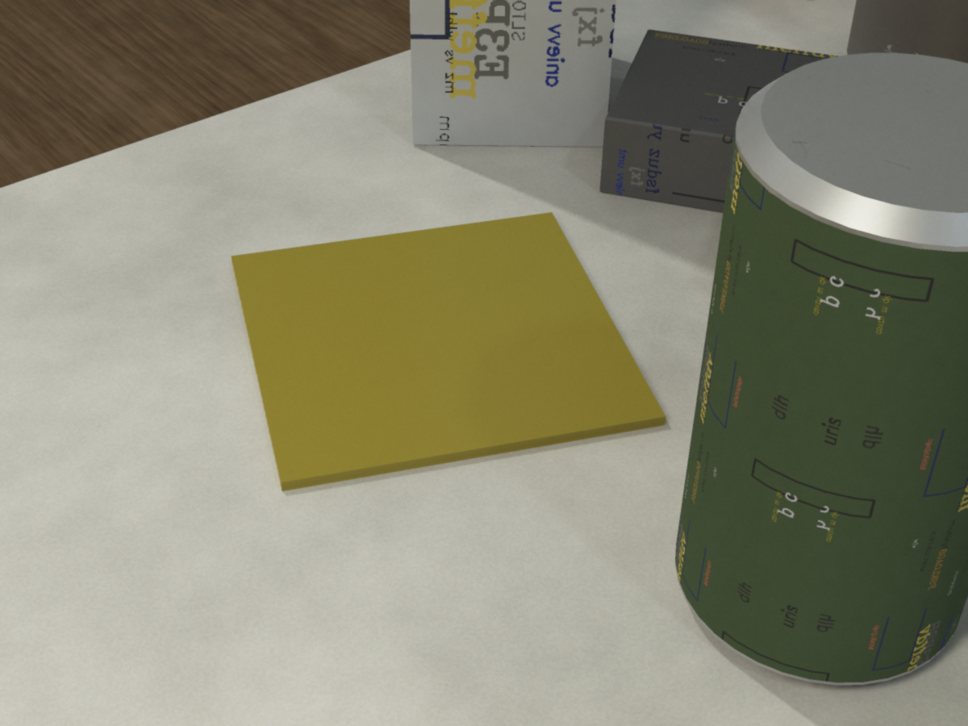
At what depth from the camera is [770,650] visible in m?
0.299

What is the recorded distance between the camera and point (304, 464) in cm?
35.3

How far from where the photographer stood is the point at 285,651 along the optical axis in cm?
31.1

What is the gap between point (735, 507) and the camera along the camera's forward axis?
28.5 cm

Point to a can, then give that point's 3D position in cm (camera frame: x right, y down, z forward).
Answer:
[836,377], at (6.4, 0.3, 25.1)

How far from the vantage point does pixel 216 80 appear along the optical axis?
1.887 meters

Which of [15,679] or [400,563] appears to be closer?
[15,679]

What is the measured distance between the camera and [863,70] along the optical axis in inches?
10.55

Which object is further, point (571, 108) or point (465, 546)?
point (571, 108)

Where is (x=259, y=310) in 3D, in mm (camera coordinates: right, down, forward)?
(-65, -15, 404)

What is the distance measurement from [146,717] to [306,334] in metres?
0.131

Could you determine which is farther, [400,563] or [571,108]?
[571,108]

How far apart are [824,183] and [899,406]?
0.145 ft

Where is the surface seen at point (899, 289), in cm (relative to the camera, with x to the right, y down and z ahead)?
(7.0, -1.2, 23.5)

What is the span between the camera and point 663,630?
31.7cm

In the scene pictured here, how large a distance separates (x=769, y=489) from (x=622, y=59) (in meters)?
0.298

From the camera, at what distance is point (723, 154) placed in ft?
1.440

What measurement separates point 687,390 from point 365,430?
0.090 metres
